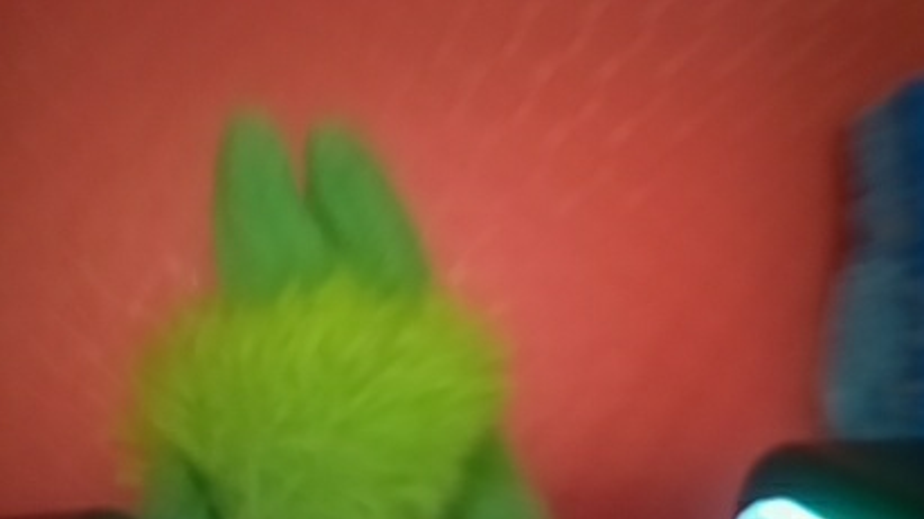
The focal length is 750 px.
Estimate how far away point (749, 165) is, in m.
0.126
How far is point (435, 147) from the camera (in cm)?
11.7
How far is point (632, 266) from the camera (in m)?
0.119
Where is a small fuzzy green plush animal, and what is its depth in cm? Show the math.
Position in the image: (327, 459)
Opposite edges: (145, 512), (500, 413)
Span in the image = √((500 - 145)² + (512 - 413)²) = 369 px
Physical span ≈ 3.8 cm
Depth = focal length · physical span / span in the image = 750 · 3.8 / 369 = 7.7 cm
